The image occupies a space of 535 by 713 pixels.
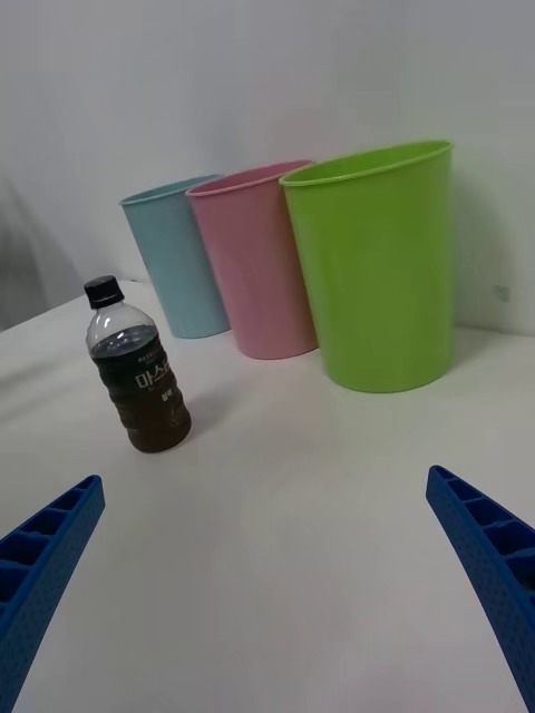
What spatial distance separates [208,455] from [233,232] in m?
0.250

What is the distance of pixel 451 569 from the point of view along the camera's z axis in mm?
279

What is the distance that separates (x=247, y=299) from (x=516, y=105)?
33.4cm

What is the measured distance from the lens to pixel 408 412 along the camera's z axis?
16.77 inches

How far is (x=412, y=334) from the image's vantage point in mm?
428

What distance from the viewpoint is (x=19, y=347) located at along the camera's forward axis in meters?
0.878

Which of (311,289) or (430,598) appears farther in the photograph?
(311,289)

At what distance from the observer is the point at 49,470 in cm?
48.1

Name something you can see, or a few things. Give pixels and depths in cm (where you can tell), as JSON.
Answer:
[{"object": "lime green bin", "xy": [379, 267], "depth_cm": 39.6}, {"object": "pink bin", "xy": [259, 261], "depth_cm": 51.4}, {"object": "light blue bin", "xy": [177, 259], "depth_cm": 63.3}, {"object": "small clear PET bottle", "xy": [139, 372]}]

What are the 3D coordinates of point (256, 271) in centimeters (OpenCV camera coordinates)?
(-0.7, -10.5, 52.2)

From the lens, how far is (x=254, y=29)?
53.8 centimetres

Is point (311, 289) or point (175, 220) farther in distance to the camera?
point (175, 220)

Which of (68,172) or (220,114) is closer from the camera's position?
(220,114)

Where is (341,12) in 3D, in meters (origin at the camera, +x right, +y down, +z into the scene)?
(0.084, -0.371, 0.461)

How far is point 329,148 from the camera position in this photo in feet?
1.805

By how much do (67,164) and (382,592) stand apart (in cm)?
112.8

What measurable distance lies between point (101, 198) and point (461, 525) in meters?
1.080

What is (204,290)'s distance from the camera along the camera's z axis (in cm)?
66.0
